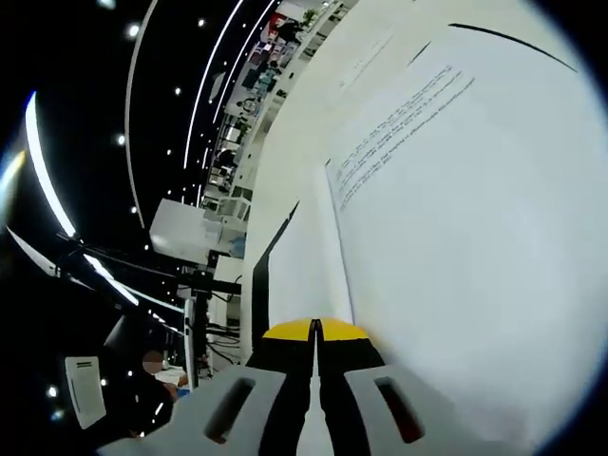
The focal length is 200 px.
### Determine whether the point at (153, 225) is positioned farther from the camera than the point at (385, 294).
a. Yes
b. No
a

### Determine whether the point at (190, 346) is positioned farther from the camera than the point at (289, 297).
a. No
b. Yes
b

### Determine whether the point at (419, 254) is positioned farther from the camera than the point at (239, 287).
a. No
b. Yes
a

### the depth at the point at (417, 78)?
a. 0.6 in
b. 1.2 in
c. 4.1 in
d. 2.2 in
c

### Find the real distance, not the image one, between the point at (385, 294) and the point at (153, 225).
a. 133.2 in
b. 192.5 in
c. 402.1 in
d. 278.2 in
b

